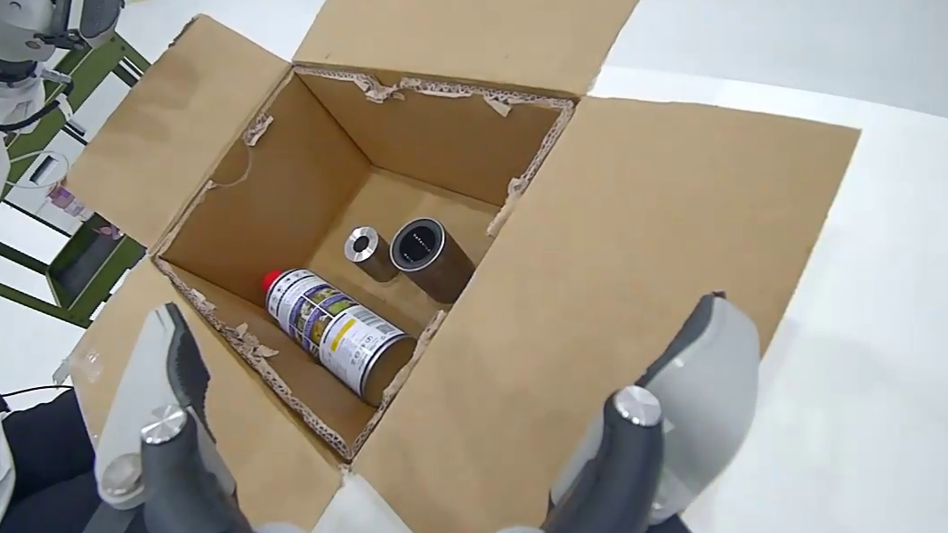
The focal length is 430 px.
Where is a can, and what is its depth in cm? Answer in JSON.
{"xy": [341, 333], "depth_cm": 35.7}
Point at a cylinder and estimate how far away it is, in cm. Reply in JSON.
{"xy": [364, 247], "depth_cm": 42.5}
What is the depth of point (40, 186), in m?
1.336
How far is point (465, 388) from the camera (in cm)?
18.8
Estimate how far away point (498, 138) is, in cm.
30.8
